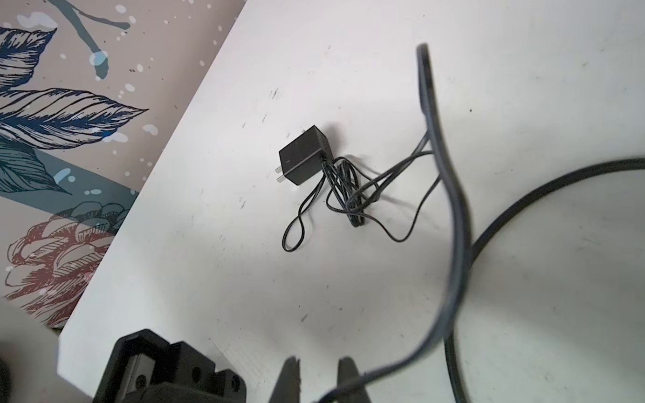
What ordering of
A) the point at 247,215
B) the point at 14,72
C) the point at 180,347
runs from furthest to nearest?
1. the point at 14,72
2. the point at 247,215
3. the point at 180,347

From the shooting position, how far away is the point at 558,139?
0.213 meters

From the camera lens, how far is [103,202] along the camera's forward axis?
0.577m

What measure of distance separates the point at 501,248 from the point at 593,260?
0.046 meters

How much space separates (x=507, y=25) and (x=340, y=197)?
0.198 m

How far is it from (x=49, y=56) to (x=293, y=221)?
0.484m

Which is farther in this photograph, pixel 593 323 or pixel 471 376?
pixel 471 376

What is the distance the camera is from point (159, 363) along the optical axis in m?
0.146

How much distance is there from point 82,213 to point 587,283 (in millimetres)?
695

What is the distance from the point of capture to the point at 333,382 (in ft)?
0.783

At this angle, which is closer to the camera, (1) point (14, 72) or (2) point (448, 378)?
(2) point (448, 378)

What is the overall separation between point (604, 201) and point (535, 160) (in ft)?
0.144

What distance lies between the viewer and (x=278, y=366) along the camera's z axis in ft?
0.884

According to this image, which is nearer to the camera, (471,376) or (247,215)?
(471,376)

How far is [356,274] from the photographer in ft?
0.854

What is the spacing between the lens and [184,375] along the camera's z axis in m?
0.155

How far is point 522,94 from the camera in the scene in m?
0.237

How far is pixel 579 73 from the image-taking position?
8.65 inches

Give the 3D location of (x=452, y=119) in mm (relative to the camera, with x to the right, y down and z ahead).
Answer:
(109, -65, 263)

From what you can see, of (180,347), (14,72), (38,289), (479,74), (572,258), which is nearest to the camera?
(180,347)

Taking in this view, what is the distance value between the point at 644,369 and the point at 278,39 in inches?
19.68

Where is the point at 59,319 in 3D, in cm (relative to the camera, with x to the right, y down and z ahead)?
(-48.5, 20.3, 57.8)

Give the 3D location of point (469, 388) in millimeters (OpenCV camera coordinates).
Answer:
(88, 105, 191)
